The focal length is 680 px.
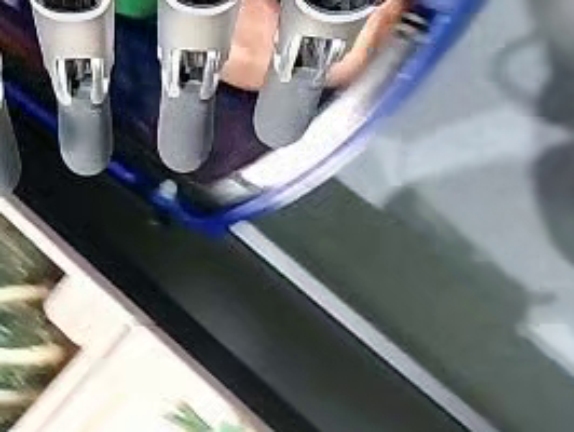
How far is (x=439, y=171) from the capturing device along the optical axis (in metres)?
0.830

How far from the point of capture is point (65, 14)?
130 millimetres

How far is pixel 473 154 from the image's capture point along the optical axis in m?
0.813

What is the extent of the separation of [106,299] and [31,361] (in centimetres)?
6.5

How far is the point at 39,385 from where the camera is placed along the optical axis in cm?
37.9

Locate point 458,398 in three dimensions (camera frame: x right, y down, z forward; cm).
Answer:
(20.8, 22.9, 89.7)

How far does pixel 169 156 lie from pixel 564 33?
0.637m

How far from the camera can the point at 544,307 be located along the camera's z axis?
0.829m

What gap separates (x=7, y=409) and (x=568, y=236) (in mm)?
625

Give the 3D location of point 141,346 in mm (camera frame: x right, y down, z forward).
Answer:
(-79, 71, 368)

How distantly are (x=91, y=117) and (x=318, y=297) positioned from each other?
77.7 cm

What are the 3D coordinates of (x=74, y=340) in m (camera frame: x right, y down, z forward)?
(-0.122, 0.070, 0.378)

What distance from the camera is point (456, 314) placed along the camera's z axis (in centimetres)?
86.8

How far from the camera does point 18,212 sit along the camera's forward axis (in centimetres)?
38.4

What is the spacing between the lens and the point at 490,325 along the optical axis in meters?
0.857

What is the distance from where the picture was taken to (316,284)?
0.923 meters
